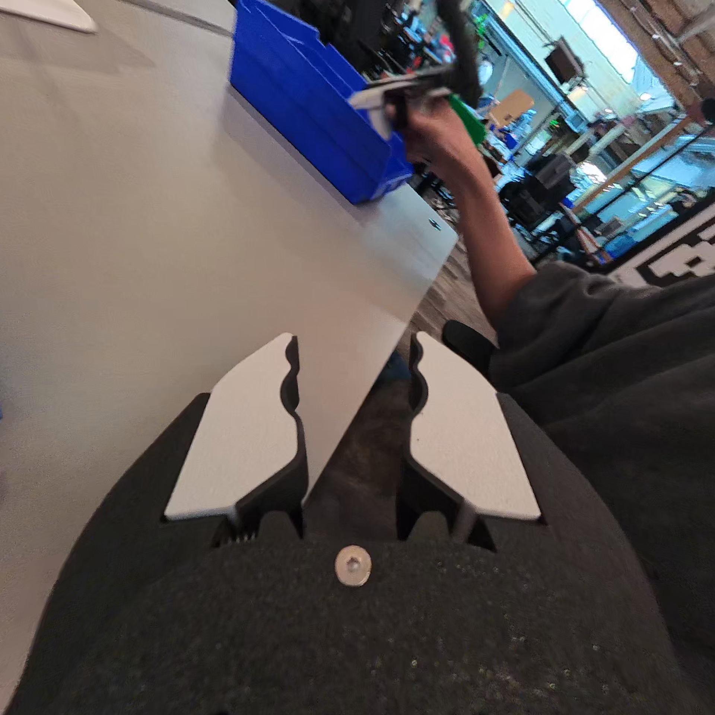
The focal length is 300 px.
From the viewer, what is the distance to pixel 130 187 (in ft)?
0.845

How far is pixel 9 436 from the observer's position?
5.62 inches

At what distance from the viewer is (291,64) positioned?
0.408 meters

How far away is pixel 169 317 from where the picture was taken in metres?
0.218

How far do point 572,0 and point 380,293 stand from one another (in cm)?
735.6

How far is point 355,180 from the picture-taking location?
465 millimetres

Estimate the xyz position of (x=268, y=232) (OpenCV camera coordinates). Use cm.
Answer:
(-9.8, -13.8, 33.2)

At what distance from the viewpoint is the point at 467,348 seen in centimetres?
50.8

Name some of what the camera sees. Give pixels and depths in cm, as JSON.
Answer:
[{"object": "bin", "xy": [301, 97], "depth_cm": 42.7}, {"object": "grey table", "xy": [135, 212], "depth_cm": 24.7}]

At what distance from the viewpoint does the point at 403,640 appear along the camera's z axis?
4.1 centimetres

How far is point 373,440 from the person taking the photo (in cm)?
36.7

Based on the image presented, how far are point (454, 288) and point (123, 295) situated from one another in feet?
8.204

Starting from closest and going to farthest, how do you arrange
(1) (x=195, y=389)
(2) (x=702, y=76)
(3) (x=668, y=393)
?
1. (1) (x=195, y=389)
2. (3) (x=668, y=393)
3. (2) (x=702, y=76)

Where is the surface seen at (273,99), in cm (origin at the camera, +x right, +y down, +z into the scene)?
(-12.5, -38.5, 44.7)

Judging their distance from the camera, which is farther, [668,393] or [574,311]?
[574,311]

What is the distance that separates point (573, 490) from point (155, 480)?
91 millimetres

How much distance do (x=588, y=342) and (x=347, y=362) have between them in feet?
0.992

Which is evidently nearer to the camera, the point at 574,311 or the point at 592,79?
the point at 574,311
